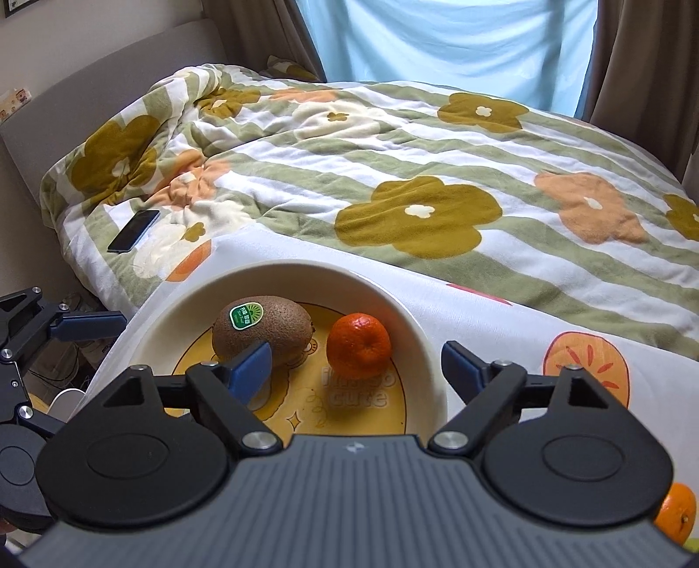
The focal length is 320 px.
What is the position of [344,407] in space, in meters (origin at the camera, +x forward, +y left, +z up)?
(0.178, 0.005, -0.081)

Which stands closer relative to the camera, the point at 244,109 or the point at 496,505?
the point at 496,505

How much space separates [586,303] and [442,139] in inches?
21.05

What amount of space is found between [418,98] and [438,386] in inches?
39.06

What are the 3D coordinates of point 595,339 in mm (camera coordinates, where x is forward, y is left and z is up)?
(197, -188, -55)

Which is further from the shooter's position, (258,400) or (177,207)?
(177,207)

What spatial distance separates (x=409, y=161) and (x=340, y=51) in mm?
925

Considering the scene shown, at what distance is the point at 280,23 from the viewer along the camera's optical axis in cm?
113.7

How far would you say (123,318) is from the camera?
17.5 centimetres

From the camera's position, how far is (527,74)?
1.01 metres

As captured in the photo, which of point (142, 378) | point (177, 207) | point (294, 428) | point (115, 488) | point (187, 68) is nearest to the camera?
point (115, 488)

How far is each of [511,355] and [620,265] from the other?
46.8cm

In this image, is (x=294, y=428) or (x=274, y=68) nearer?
(x=294, y=428)

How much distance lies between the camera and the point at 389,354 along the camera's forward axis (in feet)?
0.60

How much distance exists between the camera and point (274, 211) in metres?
0.63

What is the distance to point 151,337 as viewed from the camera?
0.19 meters

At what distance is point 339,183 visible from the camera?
0.66 m

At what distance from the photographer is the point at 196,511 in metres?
0.04

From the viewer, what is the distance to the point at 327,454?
0.176 feet

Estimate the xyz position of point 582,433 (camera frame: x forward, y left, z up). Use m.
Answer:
(0.049, -0.048, -0.035)

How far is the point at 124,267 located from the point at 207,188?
280mm

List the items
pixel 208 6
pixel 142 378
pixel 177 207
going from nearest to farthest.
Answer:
pixel 142 378, pixel 177 207, pixel 208 6

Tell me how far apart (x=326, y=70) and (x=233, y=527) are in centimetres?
162.6
